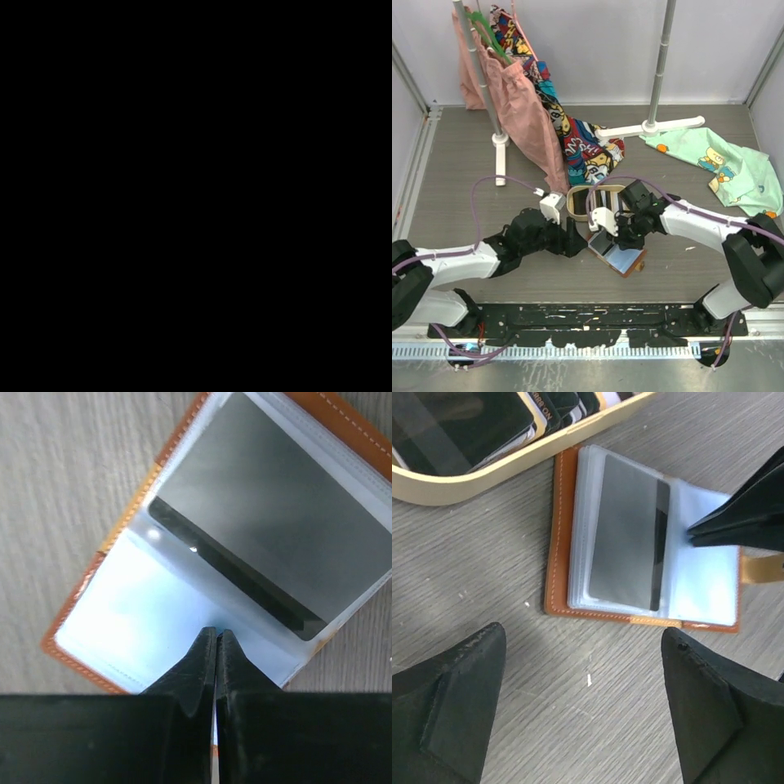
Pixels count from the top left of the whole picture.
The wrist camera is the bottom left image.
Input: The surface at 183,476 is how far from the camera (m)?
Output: 0.130 m
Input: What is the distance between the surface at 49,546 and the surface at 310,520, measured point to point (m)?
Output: 0.109 m
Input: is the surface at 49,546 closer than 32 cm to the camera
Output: yes
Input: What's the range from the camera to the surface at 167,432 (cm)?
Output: 13.6 cm
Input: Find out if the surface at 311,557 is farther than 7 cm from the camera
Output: yes
